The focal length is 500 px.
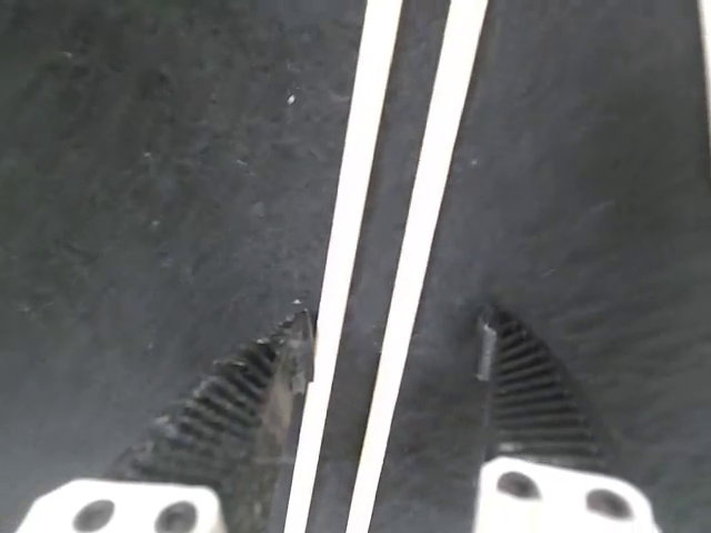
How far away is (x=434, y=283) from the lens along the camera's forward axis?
11.9 cm

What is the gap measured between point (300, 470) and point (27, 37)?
11.8cm

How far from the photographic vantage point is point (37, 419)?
5.02 inches

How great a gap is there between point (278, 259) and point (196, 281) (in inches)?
0.77

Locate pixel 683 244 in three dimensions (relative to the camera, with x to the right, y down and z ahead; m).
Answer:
(0.077, -0.003, 0.117)

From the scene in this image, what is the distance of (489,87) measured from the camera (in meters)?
0.102

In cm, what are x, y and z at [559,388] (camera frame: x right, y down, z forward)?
(4.0, 2.4, 9.6)

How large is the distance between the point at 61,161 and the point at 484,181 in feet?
0.288

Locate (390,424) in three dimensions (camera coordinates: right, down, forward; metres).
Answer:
(0.011, 0.044, 0.134)

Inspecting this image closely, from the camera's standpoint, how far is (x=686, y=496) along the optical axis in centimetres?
14.9

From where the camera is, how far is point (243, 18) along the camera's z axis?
3.61 inches

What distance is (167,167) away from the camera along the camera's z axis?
0.103 m

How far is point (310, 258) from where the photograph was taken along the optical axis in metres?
0.114

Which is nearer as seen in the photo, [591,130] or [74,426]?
[591,130]

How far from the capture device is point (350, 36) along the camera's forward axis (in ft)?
0.311

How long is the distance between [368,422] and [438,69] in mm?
88

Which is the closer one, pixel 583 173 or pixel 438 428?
pixel 583 173

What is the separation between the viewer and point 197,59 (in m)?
0.095

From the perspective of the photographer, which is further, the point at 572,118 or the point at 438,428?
the point at 438,428

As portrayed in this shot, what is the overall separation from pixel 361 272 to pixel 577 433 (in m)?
0.054

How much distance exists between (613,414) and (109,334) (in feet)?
0.428
